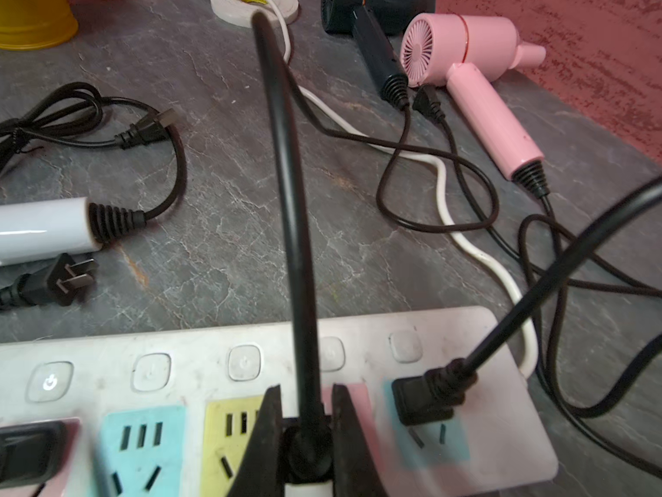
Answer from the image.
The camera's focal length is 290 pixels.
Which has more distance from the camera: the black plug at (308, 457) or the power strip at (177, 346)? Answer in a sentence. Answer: Measured from the camera, the farther of the power strip at (177, 346) and the black plug at (308, 457) is the power strip.
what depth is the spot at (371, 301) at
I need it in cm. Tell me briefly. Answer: From the lens, the spot at (371, 301) is about 20.3cm away.
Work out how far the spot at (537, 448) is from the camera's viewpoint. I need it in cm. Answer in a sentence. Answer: In this image, the depth of the spot at (537, 448) is roughly 14.7cm.
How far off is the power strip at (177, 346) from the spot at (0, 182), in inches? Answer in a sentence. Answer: The estimated distance from the power strip at (177, 346) to the spot at (0, 182) is 8.0in.
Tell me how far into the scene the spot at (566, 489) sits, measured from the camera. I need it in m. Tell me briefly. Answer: The spot at (566, 489) appears at a camera distance of 0.168m.
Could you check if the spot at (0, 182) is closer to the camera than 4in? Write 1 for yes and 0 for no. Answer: 0
